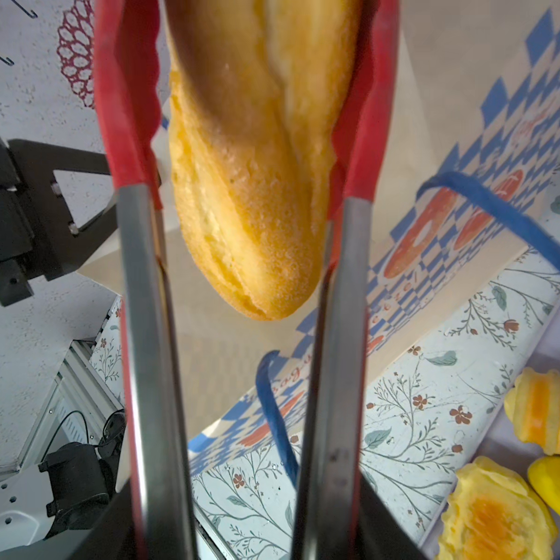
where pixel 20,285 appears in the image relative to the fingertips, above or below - above
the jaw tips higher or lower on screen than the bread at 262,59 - lower
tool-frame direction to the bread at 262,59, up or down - up
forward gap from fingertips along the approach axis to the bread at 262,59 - 3.4 cm
